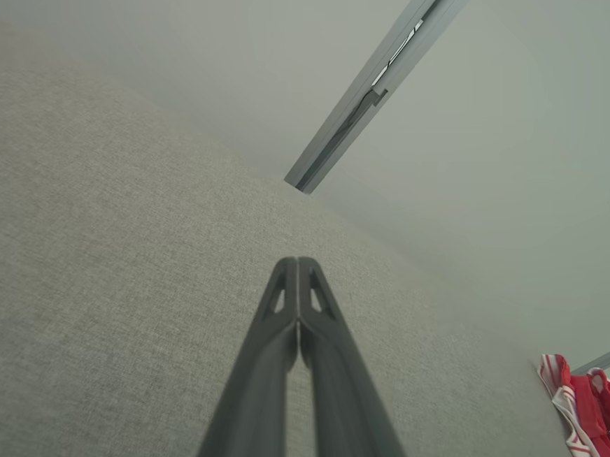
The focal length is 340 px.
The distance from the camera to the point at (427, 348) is 320 millimetres.
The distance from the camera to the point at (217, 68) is 610 millimetres.
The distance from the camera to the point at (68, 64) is 329 millimetres.
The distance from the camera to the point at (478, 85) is 618 millimetres.
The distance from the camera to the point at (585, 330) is 904 millimetres.
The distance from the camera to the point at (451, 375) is 312 millimetres.
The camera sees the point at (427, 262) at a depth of 822 millimetres.
